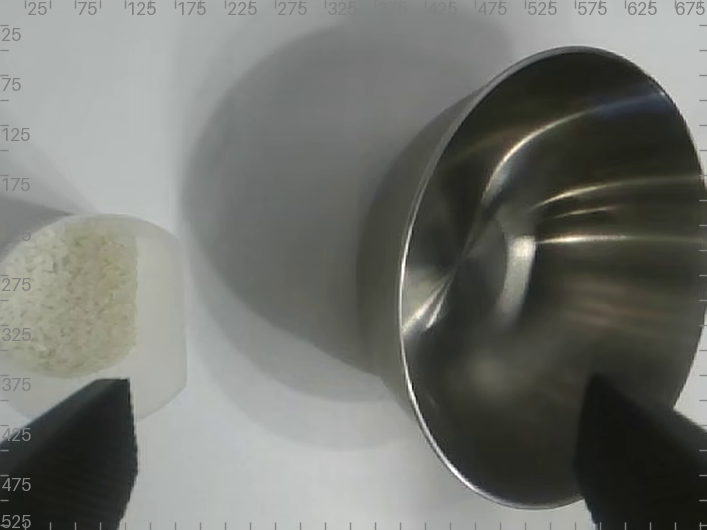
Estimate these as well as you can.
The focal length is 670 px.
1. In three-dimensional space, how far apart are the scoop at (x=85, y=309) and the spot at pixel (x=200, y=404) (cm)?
8.9
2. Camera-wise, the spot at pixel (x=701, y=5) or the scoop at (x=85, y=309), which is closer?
scoop at (x=85, y=309)
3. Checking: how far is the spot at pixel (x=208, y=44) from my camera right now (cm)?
32.4
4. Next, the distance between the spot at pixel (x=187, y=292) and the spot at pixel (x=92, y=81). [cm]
10.5
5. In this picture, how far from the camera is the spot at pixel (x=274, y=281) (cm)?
35.4
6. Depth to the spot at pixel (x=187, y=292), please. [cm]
33.1
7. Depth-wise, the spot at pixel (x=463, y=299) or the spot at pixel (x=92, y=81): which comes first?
spot at pixel (x=92, y=81)
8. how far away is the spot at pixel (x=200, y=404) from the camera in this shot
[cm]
34.0
